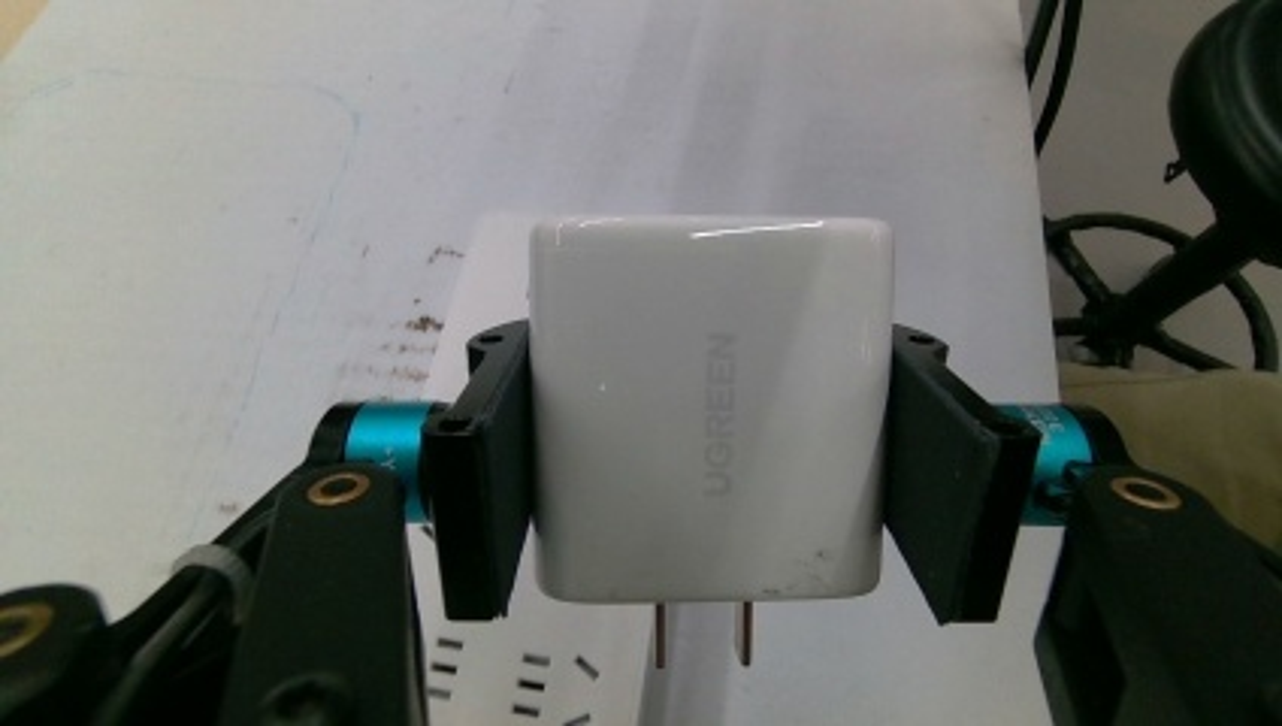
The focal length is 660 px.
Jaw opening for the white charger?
4.8 cm
